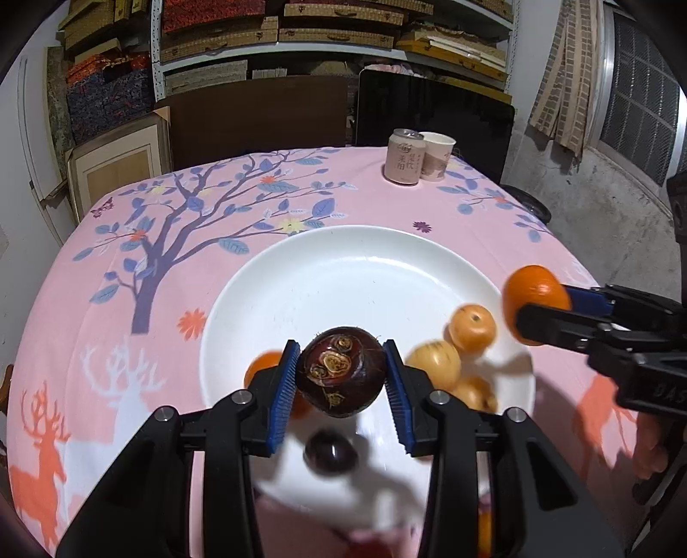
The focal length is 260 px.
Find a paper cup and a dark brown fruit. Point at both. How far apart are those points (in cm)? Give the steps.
Paper cup: pixel (440, 146), depth ≈ 39.8 cm
Dark brown fruit: pixel (342, 368), depth ≈ 10.2 cm
Difference across the image ≈ 32.8 cm
Depth difference = 39.8 - 10.2 = 29.6 cm
Straight-line distance = √(difference across the image² + depth difference²) = √(32.8² + 29.6²) = 44.2 cm
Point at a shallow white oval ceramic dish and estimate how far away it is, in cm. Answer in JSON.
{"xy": [397, 285], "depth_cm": 25.3}
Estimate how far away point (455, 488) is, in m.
0.04
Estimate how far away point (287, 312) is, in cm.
22.1
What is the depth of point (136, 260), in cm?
26.1
